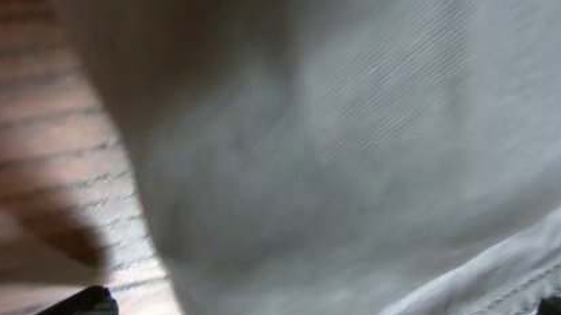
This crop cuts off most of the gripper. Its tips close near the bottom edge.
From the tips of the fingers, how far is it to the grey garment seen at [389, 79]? 55 mm
